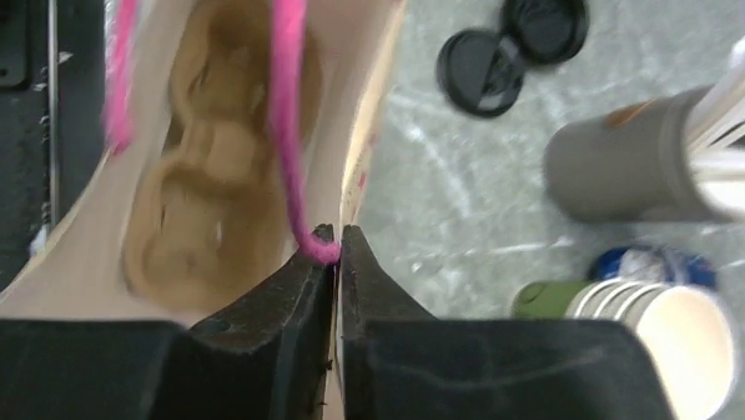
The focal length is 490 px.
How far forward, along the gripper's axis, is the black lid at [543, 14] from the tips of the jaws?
The black lid at [543, 14]: 0.353 m.
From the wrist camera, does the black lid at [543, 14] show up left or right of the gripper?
Easy: right.
